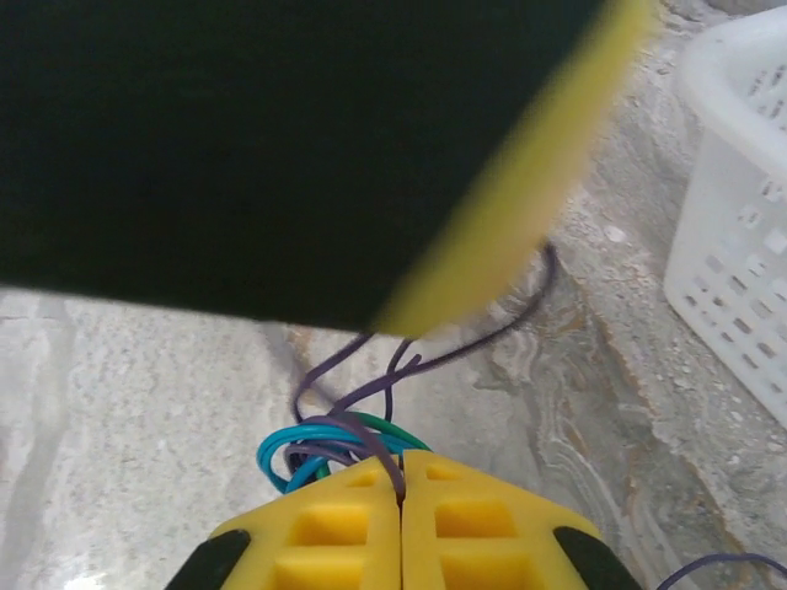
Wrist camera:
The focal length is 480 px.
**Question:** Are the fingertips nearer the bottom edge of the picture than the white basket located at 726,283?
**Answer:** Yes.

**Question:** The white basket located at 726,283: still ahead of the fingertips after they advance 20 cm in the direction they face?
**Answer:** no

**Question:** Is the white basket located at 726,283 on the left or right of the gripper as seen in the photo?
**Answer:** From what I can see, right.

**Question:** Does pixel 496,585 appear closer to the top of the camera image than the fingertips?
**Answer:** No.

